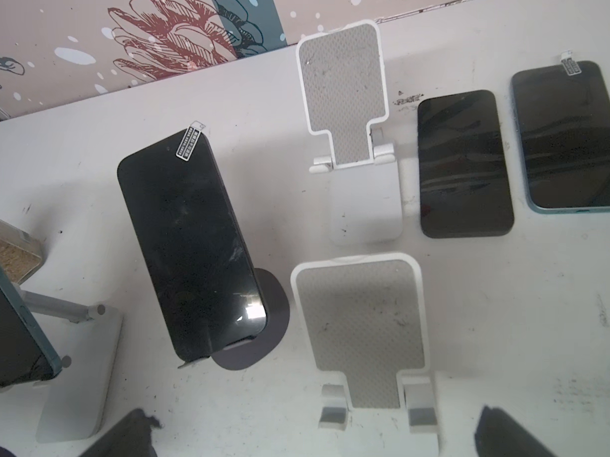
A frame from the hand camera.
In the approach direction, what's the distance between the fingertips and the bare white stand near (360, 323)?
Approx. 7.6 cm.

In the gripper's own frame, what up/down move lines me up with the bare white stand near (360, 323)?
3.1 cm down.

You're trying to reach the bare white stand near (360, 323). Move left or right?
Right.

